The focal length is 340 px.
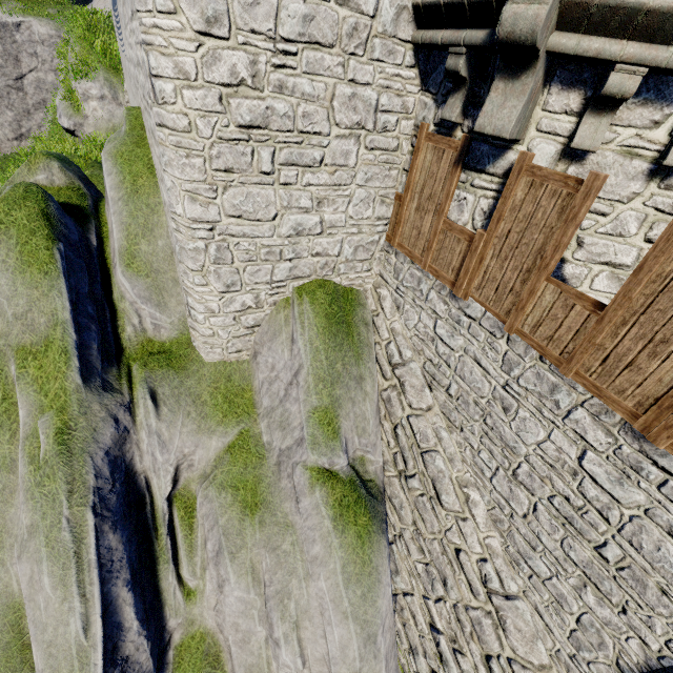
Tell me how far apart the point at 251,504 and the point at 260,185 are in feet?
19.3

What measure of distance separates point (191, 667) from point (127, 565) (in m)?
2.87

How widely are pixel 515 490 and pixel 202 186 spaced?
691 centimetres

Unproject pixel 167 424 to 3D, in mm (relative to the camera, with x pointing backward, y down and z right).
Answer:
(-6723, 1754, -3372)

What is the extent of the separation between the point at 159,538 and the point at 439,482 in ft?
18.7

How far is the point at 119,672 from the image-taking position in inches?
218

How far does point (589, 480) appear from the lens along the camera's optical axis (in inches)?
174

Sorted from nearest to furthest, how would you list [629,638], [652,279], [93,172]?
[652,279] → [629,638] → [93,172]

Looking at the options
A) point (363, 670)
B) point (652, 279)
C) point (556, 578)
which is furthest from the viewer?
point (363, 670)

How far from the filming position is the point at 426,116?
569 cm

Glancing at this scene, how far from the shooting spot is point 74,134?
19688 millimetres

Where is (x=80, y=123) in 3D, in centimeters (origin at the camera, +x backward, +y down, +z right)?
(-1931, -1222, -1470)

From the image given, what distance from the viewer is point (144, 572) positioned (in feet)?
20.9

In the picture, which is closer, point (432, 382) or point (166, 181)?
point (166, 181)

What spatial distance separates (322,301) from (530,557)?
225 inches

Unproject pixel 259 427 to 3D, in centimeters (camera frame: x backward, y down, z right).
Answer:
(-709, 192, -163)

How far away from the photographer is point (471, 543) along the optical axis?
20.8ft

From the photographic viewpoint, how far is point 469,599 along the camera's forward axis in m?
6.52

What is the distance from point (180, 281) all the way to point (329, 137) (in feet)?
13.2

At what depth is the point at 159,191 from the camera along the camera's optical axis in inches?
285

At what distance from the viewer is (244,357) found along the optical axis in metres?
7.47

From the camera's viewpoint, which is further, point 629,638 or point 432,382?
point 432,382
